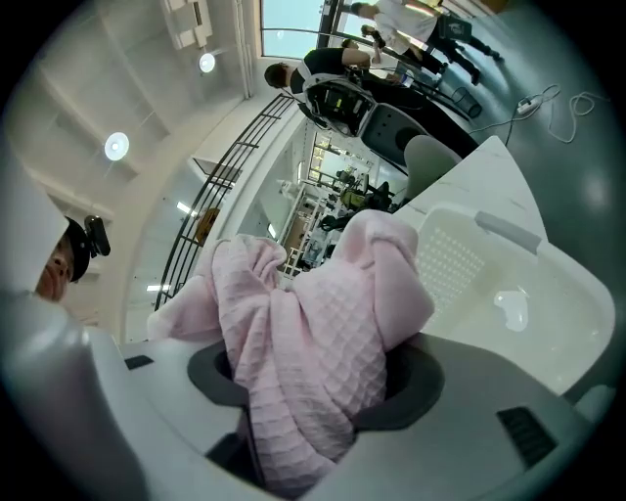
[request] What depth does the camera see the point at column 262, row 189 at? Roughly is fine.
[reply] approximately 3.1 m
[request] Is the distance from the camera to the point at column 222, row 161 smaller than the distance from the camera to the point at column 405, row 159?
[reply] no
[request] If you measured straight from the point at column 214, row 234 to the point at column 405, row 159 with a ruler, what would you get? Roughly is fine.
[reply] approximately 3.0 m
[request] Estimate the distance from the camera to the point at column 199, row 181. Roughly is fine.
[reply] approximately 4.2 m
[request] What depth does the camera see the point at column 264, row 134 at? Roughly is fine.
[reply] approximately 3.3 m
